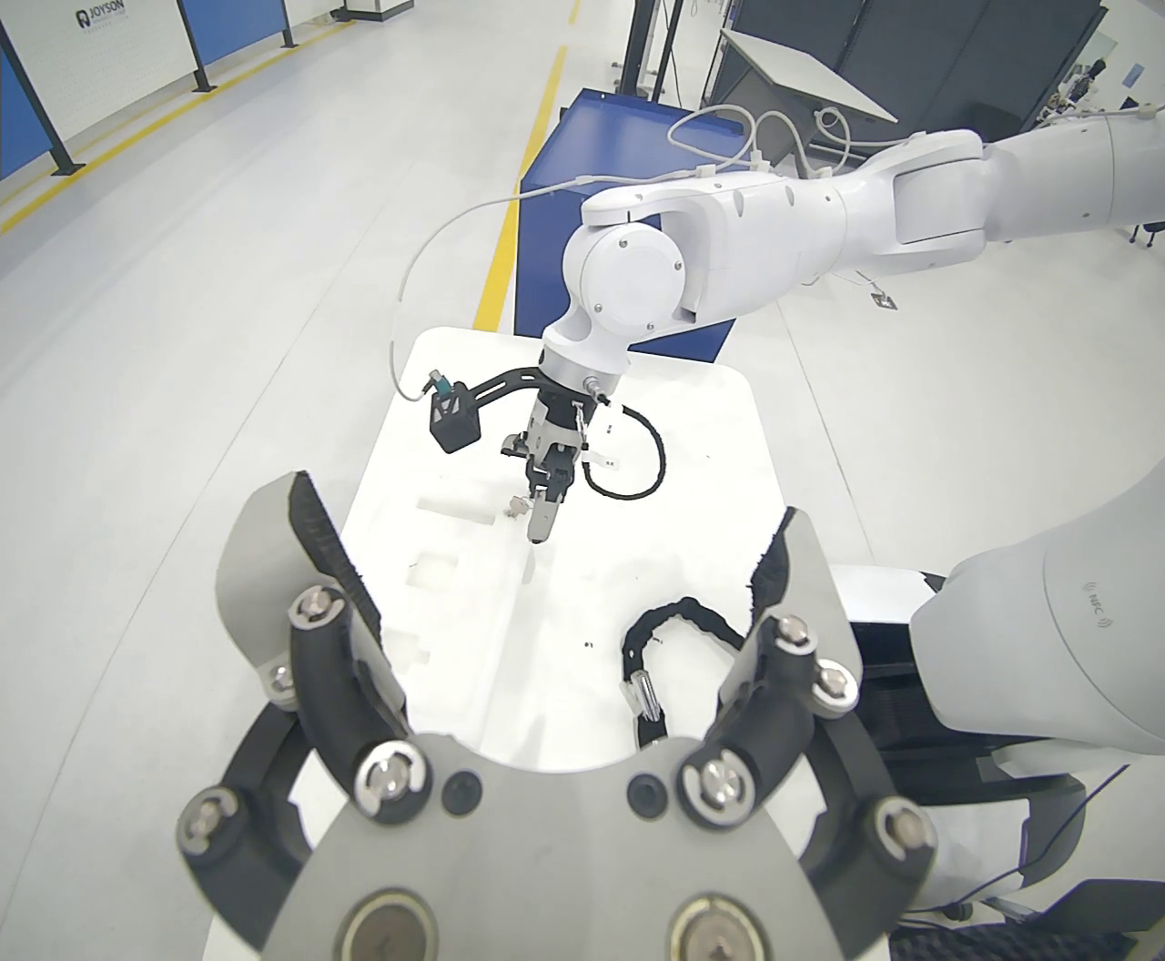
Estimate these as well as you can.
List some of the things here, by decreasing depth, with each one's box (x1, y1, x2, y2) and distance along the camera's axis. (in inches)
- blue metal cabinet: [515, 89, 745, 361], 34.2 in
- small metal part: [628, 669, 661, 722], 17.4 in

